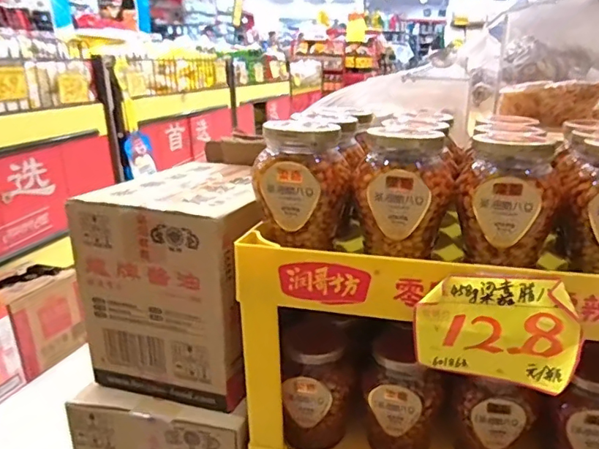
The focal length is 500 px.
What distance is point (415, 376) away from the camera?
1.662 feet

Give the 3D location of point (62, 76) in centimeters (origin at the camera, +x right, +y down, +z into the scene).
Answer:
(-81.8, -51.5, 192.1)

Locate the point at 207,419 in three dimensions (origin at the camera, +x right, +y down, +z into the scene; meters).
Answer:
(-0.096, 0.210, 0.545)

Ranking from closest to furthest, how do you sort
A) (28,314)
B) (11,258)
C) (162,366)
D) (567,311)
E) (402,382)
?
(567,311) < (402,382) < (162,366) < (28,314) < (11,258)

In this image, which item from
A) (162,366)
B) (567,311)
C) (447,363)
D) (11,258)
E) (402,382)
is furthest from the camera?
(11,258)

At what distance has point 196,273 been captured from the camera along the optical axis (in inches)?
20.22

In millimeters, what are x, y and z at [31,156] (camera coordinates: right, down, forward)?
(-879, -219, 1821)

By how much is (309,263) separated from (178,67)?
2373 millimetres

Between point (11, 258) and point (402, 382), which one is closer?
point (402, 382)

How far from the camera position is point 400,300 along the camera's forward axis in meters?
0.430

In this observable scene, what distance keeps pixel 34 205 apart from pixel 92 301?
4.710 feet

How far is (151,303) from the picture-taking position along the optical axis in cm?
54.4

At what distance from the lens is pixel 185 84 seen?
2.690m

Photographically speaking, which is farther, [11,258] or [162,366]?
[11,258]

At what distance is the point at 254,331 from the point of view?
48.7 cm

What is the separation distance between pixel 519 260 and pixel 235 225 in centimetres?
26.9

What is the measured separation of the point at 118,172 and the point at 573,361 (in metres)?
2.098

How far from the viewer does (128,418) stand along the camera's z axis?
0.568 metres

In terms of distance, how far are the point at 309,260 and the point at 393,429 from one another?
220mm

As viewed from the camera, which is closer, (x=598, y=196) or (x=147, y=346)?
(x=598, y=196)

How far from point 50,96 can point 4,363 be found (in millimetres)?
918

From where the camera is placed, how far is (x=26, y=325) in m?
1.498

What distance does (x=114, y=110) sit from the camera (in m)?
2.188
